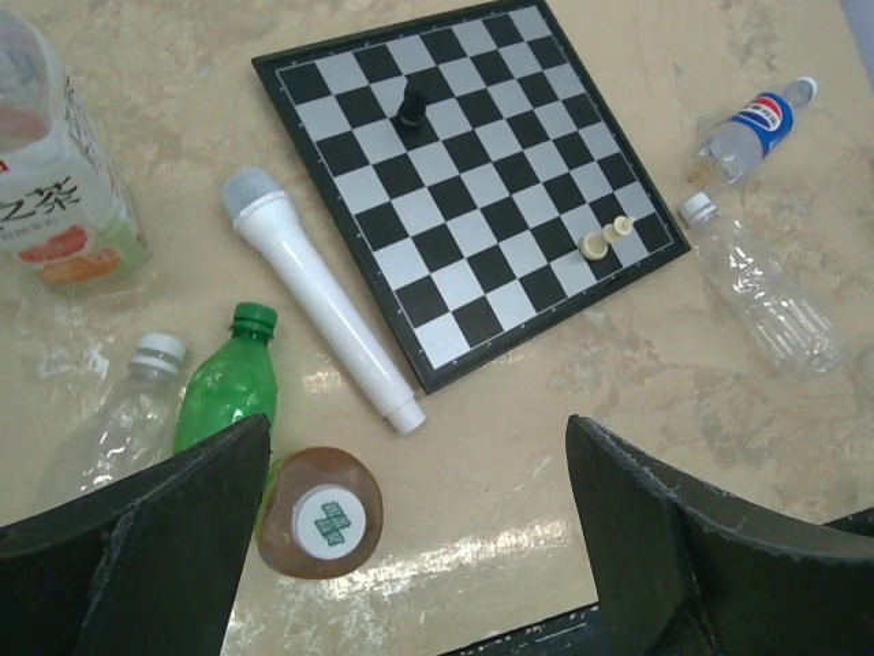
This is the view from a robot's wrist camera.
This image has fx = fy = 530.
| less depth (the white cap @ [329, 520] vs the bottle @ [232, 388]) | the white cap |
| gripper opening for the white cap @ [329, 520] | 30 mm |
